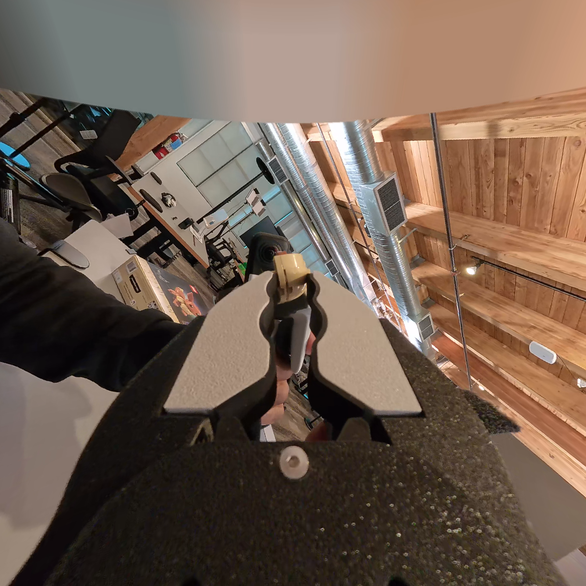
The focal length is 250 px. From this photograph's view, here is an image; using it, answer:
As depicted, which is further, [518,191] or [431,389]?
[518,191]

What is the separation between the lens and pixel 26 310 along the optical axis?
191 millimetres

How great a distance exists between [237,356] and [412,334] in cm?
550.0

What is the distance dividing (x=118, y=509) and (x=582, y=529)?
81.9cm

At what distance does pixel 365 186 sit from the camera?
291.0cm

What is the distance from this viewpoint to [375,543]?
40 millimetres

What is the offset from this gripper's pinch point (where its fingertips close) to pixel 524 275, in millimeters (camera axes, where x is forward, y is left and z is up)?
(2723, -2700, 195)

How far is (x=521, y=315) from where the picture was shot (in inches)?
123.84

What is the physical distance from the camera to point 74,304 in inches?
8.30

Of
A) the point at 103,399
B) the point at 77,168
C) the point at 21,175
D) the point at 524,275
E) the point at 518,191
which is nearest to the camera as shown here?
the point at 103,399

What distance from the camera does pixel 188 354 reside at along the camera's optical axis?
78 mm

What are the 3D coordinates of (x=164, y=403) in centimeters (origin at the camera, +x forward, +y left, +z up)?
(6.4, 3.3, -2.9)

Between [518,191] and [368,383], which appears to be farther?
[518,191]

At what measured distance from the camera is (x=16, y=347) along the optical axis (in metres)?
0.190

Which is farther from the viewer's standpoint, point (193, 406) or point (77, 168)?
point (77, 168)

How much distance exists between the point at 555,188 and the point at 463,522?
3106mm

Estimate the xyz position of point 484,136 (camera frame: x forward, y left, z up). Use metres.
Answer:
(1.905, -1.482, 1.210)

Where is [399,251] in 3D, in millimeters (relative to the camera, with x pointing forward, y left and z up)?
(3555, -1534, 602)

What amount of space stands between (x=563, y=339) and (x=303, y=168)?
4685mm

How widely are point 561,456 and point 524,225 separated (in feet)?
16.546

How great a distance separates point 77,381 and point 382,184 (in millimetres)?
3072

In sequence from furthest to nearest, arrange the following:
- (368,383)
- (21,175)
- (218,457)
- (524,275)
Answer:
(524,275)
(21,175)
(368,383)
(218,457)

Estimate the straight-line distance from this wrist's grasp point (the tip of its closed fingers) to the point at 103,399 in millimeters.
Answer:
418

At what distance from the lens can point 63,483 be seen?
0.279 meters

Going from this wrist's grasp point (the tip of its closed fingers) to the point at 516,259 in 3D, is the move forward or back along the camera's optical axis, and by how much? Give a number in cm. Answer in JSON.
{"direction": "forward", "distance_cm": 224.3}

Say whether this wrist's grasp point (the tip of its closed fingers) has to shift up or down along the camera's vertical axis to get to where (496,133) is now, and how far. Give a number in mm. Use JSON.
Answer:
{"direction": "up", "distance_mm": 1167}

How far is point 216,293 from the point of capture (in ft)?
14.349
